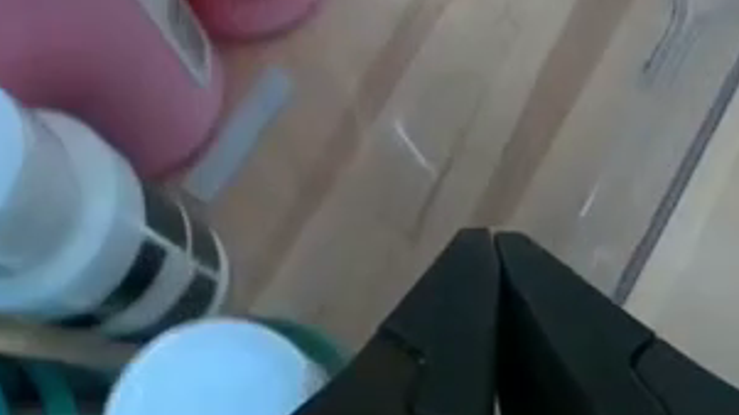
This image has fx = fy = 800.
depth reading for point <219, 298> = 19.9 cm.
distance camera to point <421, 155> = 21.2 cm.
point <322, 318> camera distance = 20.3 cm.
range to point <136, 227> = 14.4 cm.
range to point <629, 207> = 20.2 cm.
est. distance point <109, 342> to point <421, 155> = 8.9 cm.
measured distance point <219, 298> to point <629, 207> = 10.6 cm.
